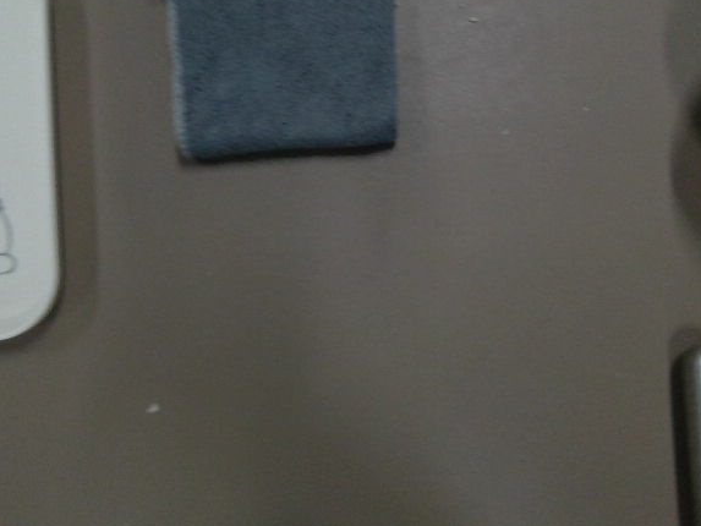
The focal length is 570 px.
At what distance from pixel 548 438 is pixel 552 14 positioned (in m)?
0.237

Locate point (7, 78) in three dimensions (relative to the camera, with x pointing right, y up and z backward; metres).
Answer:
(-0.195, 0.105, -0.320)

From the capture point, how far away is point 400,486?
312mm

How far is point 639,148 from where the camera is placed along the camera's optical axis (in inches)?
12.36

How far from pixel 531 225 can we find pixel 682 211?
8.4cm

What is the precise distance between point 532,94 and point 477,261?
99mm

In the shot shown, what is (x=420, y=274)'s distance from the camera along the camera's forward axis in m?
0.315

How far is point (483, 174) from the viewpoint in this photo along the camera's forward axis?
1.035ft

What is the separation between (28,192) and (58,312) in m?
0.070

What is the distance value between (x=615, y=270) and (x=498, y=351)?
0.259 feet

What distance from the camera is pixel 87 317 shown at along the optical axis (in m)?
0.317

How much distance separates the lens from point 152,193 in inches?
12.54

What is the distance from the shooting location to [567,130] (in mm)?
315

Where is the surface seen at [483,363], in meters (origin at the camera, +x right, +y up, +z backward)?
(0.074, -0.056, -0.313)

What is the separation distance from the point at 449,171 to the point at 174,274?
16.4 centimetres

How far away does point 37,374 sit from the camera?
1.041 ft

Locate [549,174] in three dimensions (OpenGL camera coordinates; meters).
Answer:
(0.111, 0.050, -0.315)

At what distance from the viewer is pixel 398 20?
319 millimetres
